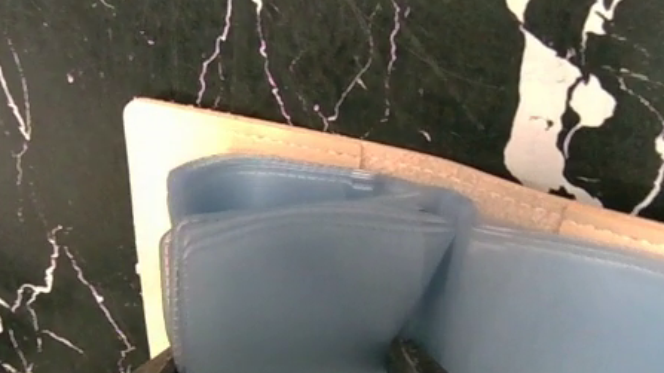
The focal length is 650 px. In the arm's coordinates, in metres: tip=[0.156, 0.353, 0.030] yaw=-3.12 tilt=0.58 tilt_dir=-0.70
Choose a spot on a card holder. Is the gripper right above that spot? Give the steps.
Card holder: at (326, 259)
Where the gripper would land: (291, 353)
Offset right in the image ≈ 0.010 m
Offset up in the image ≈ 0.027 m
Image right, in the arm's axes = (cos(yaw), sin(yaw)) = (cos(-3.12), sin(-3.12)) = (-1.000, -0.022)
Image up, in the arm's axes = (-sin(yaw), cos(yaw)) = (0.022, -1.000)
Move = offset right × image right + offset up × image up = 0.010 × (-1.000, -0.022) + 0.027 × (0.022, -1.000) = (-0.009, -0.027) m
New position = tip + move = (0.156, 0.353) + (-0.009, -0.027) = (0.147, 0.326) m
Distance to move = √((-0.009)² + (-0.027)²) = 0.028 m
Lined up (within 0.02 m)? 0.028 ≥ 0.02, so no
